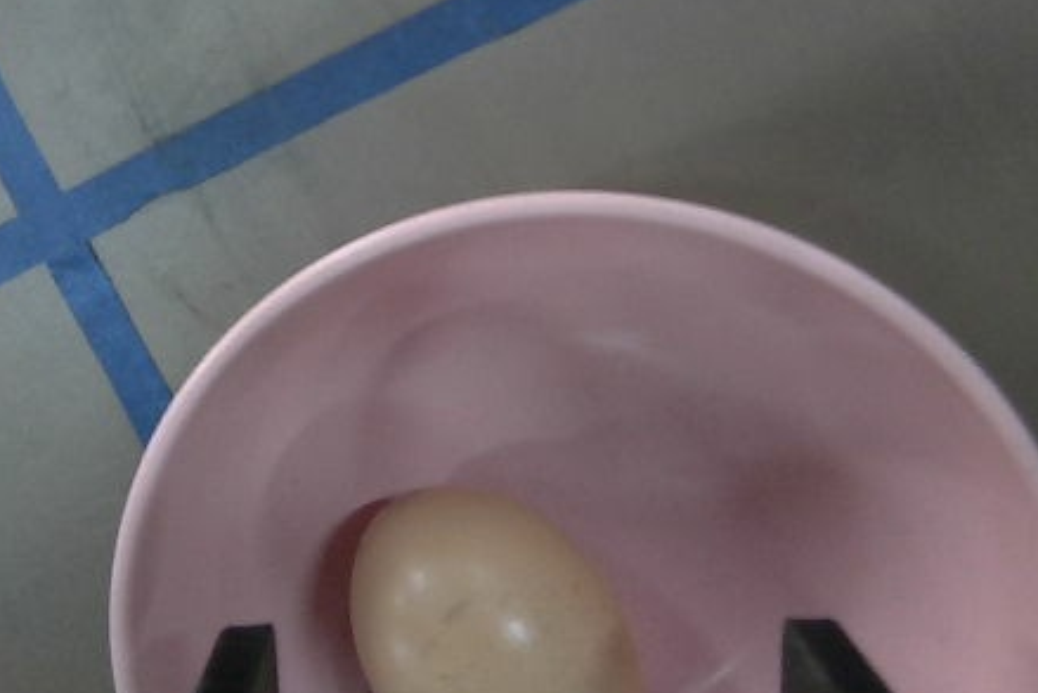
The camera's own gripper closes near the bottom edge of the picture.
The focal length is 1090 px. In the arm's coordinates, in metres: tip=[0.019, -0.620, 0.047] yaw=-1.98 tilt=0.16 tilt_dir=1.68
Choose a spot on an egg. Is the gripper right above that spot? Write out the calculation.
Egg: pixel (492, 639)
Spot straight below the gripper: (527, 638)
Gap right in the image ≈ -0.005 m
Gap up in the image ≈ 0.000 m
Image right, in the arm's axes = (cos(yaw), sin(yaw)) = (cos(-1.98), sin(-1.98)) = (-0.398, -0.917)
Image up, in the arm's axes = (-sin(yaw), cos(yaw)) = (0.917, -0.398)
Move = gap right · image right + gap up · image up = -0.005 · (-0.398, -0.917) + 0.000 · (0.917, -0.398) = (0.002, 0.005) m
Target = tip + move = (0.019, -0.620) + (0.002, 0.005) = (0.021, -0.615) m
Distance to move = √(0.002² + 0.005²) = 0.005 m
Lined up (within 0.02 m)? 0.005 < 0.02, so yes
